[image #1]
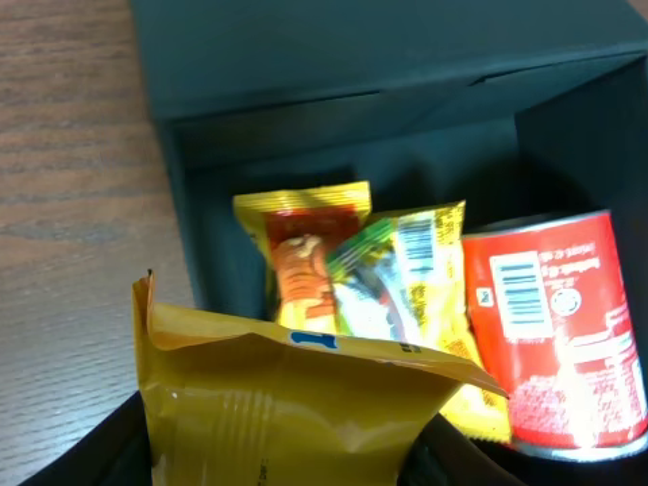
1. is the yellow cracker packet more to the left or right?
right
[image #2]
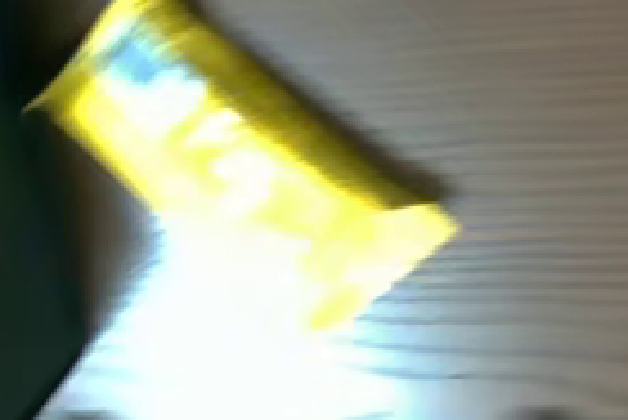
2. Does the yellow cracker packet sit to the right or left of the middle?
left
